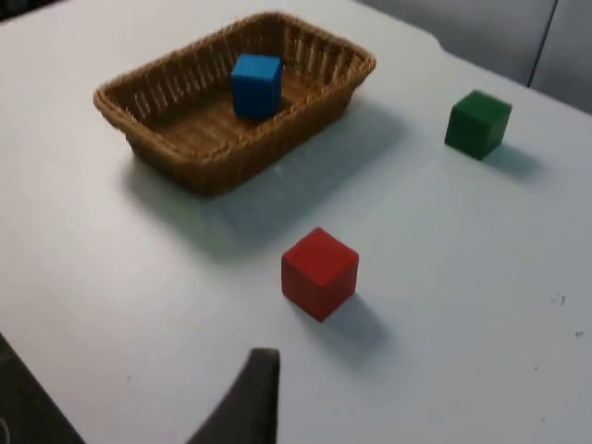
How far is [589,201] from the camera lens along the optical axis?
0.611m

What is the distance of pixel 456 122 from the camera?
0.648 metres

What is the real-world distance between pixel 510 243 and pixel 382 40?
1.379ft

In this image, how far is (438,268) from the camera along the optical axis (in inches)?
21.38

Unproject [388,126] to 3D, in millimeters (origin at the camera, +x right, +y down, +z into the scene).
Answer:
(116, -139, 702)

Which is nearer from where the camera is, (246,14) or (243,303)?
(243,303)

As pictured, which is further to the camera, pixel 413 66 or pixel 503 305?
pixel 413 66

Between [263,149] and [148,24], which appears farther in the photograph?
[148,24]

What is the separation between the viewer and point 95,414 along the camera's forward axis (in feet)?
1.439

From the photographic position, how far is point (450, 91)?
0.756 metres

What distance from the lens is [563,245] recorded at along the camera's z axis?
56.6 centimetres

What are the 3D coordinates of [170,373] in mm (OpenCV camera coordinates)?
(-102, 111, 463)

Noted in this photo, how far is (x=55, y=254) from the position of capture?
1.814ft

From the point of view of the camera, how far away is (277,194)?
2.014 ft

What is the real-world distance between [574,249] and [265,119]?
1.219ft

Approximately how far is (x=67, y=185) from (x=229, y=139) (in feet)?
0.613

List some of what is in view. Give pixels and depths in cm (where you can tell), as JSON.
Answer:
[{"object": "green cube", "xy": [477, 123], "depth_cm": 62.9}, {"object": "blue cube", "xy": [255, 84], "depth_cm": 65.6}, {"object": "woven wicker basket", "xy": [190, 153]}, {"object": "red cube", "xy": [319, 273], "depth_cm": 47.2}, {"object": "white table", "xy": [444, 277], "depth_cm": 53.5}]

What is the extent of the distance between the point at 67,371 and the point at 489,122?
1.606 ft
